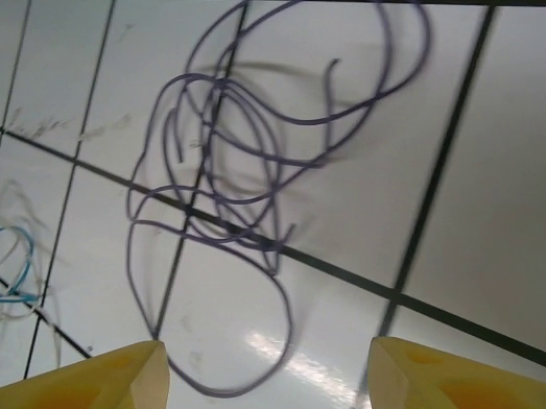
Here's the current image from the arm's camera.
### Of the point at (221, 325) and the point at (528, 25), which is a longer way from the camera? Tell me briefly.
Farther: the point at (221, 325)

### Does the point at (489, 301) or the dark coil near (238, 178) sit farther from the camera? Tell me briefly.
The dark coil near (238, 178), I'd say.

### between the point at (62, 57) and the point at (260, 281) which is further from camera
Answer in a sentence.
I think the point at (62, 57).

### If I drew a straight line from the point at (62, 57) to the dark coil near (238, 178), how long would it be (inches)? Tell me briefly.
~7 inches

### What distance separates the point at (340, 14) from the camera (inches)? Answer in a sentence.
The point at (340, 14) sits about 6 inches away.

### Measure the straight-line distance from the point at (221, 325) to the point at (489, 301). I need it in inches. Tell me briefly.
About 4 inches, straight-line.

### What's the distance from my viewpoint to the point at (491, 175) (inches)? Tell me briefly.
Roughly 5 inches from the viewpoint.

